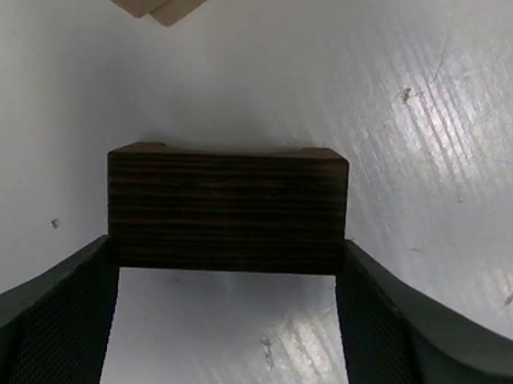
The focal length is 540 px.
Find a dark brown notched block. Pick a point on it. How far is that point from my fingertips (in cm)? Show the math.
Where the fingertips would meet: pixel (226, 249), depth ≈ 14.9 cm
Dark brown notched block: pixel (187, 210), depth ≈ 13.3 cm
Forward = object depth - fingertip depth = 13.3 - 14.9 = -1.6 cm
Right of the fingertips ≈ -0.9 cm
Down from the fingertips ≈ -1.2 cm
Distance = √(forward² + right² + down²) = √((-1.6)² + (-0.9)² + (-1.2)²) = 2.2 cm
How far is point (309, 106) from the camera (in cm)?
15.8
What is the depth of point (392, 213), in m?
0.162
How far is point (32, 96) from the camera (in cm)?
15.9
